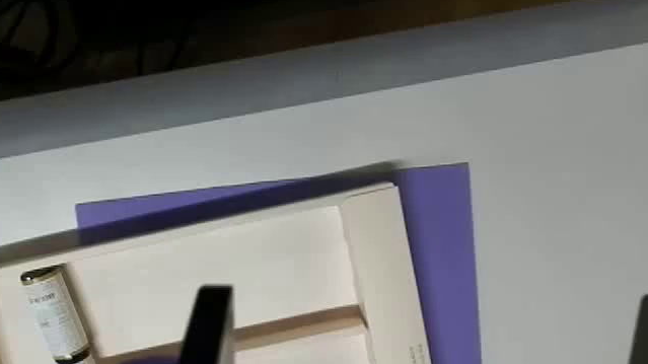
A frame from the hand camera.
Operator: Could you tell me how far apart pixel (x=88, y=288) and pixel (x=310, y=20) really are (centimetres)? A rough figure will do.
Robot: 79 cm
Operator: What's the range from the camera to pixel (x=310, y=20) (centimetres)? A rough figure will do.
Robot: 119 cm
Operator: how far is pixel (x=437, y=267) from pixel (x=211, y=146) in real life
Give it in centimetres. A rough figure will do.
Robot: 17 cm
